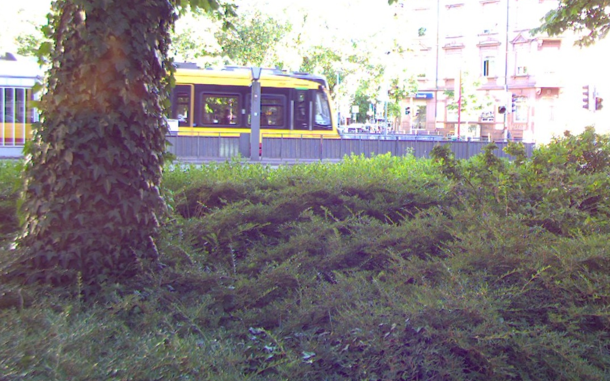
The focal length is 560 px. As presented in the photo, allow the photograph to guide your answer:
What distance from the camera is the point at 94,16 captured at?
3.32 metres

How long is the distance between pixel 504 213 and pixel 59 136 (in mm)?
3425

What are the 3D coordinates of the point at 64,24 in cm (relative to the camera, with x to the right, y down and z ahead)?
(-142, -95, 336)

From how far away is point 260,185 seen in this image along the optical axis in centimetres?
625

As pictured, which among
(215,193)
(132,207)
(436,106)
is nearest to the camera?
(132,207)

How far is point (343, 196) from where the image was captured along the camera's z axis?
17.0ft

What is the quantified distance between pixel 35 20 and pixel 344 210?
2825 millimetres

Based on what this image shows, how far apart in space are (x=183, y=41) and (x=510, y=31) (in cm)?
2642

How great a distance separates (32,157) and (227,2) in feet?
14.2

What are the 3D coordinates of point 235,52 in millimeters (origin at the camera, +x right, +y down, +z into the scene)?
(-4595, -8769, 36835)

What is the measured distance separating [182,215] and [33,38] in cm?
243

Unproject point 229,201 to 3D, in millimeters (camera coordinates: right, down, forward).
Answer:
(-661, 84, 5016)

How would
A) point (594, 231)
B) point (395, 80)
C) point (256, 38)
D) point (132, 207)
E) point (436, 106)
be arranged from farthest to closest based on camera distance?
point (436, 106)
point (395, 80)
point (256, 38)
point (594, 231)
point (132, 207)

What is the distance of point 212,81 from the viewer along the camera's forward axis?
2125 centimetres

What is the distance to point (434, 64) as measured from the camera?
1951 inches

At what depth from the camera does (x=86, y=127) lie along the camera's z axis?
335 centimetres

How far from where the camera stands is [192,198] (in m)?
5.98

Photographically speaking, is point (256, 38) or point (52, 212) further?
point (256, 38)

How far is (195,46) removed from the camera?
36.1 m

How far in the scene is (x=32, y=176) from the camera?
3.42 m

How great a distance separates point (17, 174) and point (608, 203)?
5.53 m

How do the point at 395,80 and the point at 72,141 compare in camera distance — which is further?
the point at 395,80

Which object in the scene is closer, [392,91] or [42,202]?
[42,202]
